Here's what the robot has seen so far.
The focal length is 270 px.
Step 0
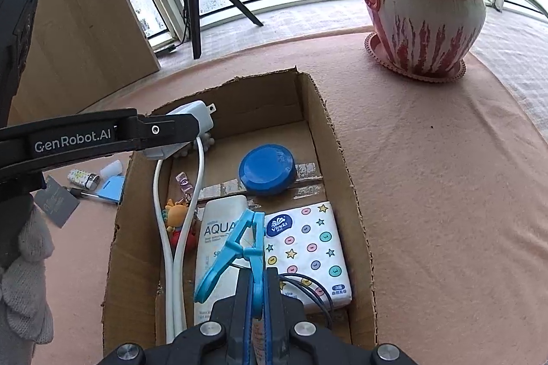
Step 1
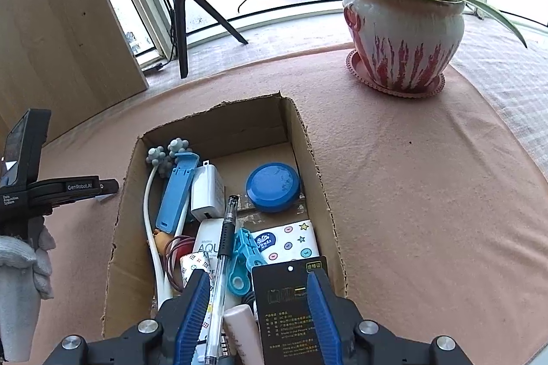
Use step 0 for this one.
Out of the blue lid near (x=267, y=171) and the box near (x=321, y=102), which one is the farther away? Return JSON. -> {"answer": "blue lid"}
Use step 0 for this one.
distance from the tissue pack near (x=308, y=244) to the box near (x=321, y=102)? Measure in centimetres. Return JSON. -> {"answer_cm": 11.1}
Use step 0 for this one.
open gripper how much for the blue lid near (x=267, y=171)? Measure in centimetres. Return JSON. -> {"answer_cm": 5.0}
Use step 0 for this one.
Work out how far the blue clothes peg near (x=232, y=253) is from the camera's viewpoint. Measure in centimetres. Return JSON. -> {"answer_cm": 12.2}
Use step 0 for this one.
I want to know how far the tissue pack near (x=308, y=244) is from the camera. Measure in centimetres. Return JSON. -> {"answer_cm": 17.4}
